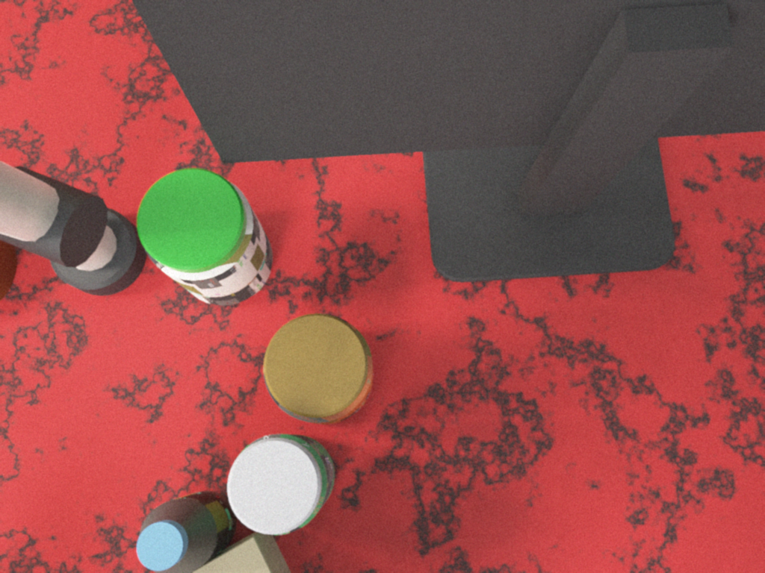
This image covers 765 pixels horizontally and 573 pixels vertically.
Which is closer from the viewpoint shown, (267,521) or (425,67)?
(425,67)

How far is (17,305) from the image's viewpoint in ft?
1.97

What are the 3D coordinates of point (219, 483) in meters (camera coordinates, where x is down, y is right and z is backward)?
(0.166, -0.137, -0.569)

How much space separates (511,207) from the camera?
0.61 m

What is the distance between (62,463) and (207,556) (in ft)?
0.59

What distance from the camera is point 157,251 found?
483 mm

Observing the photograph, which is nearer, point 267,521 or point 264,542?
point 267,521

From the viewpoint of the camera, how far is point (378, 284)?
23.93 inches

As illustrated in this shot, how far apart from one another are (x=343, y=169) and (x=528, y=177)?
171mm

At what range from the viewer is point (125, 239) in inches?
22.77

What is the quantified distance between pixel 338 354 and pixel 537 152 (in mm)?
279

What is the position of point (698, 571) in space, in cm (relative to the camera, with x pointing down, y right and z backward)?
(23.4, 26.0, -55.8)

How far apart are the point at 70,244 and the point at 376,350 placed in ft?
0.85

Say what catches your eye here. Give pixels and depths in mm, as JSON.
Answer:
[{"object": "jar", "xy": [318, 368], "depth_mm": 492}, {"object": "monitor", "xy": [482, 98], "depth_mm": 441}]

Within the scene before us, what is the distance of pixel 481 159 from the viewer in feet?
2.05

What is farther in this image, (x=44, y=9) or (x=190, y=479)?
(x=44, y=9)

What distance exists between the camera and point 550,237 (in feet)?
2.00

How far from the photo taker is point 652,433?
22.89 inches
